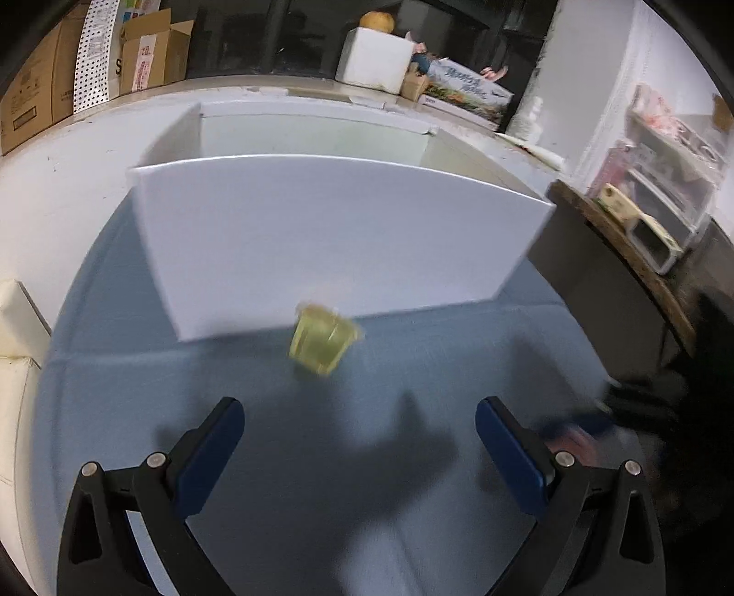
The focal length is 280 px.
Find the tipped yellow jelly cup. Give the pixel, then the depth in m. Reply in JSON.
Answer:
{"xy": [324, 339], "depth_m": 0.162}

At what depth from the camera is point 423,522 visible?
125 mm

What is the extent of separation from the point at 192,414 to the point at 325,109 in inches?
12.01

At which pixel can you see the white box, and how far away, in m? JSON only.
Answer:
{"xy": [321, 239], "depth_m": 0.140}

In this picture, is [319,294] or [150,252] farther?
[319,294]

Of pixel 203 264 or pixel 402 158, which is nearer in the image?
pixel 203 264

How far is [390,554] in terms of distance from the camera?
109 millimetres

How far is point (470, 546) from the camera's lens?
116 millimetres

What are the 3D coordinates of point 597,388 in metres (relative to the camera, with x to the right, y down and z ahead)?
(0.264, 0.080, 0.228)

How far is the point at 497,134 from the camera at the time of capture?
0.57 metres

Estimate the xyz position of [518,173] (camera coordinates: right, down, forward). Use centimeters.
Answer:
(32.9, -30.3, 47.2)

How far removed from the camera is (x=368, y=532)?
116mm

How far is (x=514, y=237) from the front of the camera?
197 mm

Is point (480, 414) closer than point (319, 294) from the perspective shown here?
Yes

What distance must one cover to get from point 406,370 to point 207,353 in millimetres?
133

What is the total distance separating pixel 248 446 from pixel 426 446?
10.4cm

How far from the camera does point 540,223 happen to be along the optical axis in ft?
0.64

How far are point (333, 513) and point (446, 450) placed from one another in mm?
79

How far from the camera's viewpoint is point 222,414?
90mm
